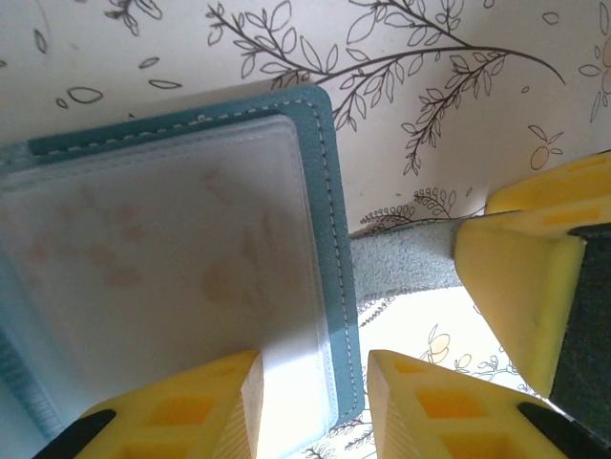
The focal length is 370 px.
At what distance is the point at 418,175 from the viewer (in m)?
0.105

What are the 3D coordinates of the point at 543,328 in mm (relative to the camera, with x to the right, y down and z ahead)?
(46, 19, 72)

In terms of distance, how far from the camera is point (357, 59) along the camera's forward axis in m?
0.086

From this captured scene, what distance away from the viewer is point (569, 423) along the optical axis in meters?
0.058

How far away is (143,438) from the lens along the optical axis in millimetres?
57

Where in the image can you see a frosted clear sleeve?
(154, 259)

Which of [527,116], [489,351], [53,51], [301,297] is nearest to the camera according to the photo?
[53,51]

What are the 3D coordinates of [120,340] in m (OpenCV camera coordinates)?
(-0.039, 0.023, 0.077)

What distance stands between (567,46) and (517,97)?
0.023m

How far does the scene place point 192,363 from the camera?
0.283 ft

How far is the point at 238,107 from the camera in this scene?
0.077 m

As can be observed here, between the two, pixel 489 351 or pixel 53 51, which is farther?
pixel 489 351

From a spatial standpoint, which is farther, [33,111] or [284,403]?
[284,403]

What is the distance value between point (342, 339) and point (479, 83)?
82mm

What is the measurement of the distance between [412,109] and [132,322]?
0.084 m

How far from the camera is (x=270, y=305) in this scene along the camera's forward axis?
0.296 ft

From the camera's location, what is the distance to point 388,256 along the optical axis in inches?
4.33

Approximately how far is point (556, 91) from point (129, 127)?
4.90 inches
